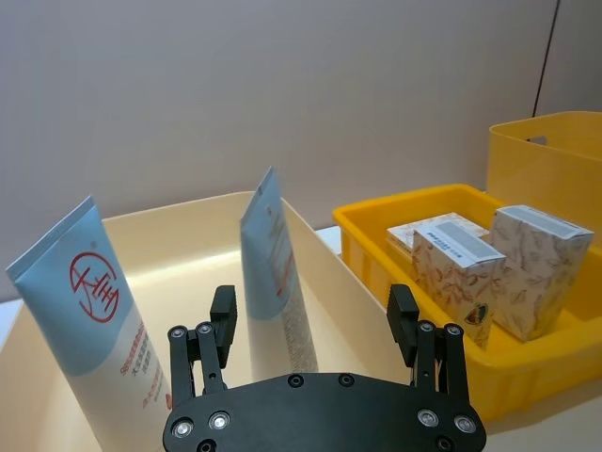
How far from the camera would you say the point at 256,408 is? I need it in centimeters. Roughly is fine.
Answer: around 12 centimeters
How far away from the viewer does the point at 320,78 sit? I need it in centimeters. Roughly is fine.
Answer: around 43 centimeters
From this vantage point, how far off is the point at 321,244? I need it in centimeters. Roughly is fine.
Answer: around 34 centimeters
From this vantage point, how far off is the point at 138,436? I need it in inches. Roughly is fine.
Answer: around 8 inches
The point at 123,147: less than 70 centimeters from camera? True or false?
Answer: true
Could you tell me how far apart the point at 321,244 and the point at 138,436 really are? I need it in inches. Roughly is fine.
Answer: around 8 inches
